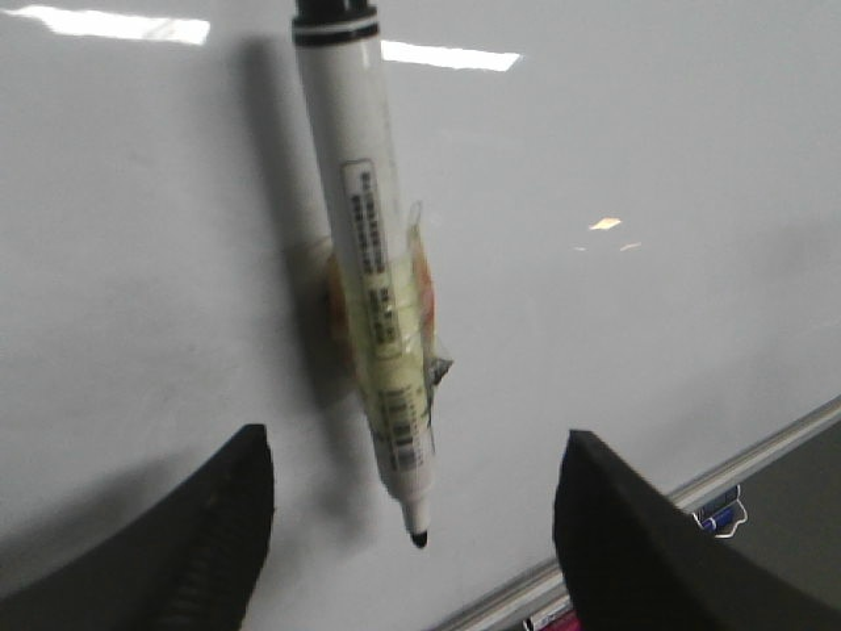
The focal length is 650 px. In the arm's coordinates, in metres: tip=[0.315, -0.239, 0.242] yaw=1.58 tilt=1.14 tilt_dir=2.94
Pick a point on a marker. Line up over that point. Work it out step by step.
Marker: at (334, 32)
Where the gripper would land: (291, 593)
Offset right in the image ~ -0.038 m, after correcting for the viewing angle (in raw pixels, the point is right of the landing spot)
Offset up in the image ~ 0.051 m
Image right, in the arm's axes = (cos(yaw), sin(yaw)) = (cos(1.58), sin(1.58)) = (-0.009, 1.000)
Image up, in the arm's axes = (-sin(yaw), cos(yaw)) = (-1.000, -0.009)
Move = offset right * image right + offset up * image up = -0.038 * (-0.009, 1.000) + 0.051 * (-1.000, -0.009) = (-0.051, -0.038) m
Target = tip + move = (0.315, -0.239) + (-0.051, -0.038) = (0.264, -0.277) m
Length of the move = sqrt((-0.051)**2 + (-0.038)**2) = 0.064 m
Lined up before moving (within 0.02 m)? 0.064 >= 0.02, so no
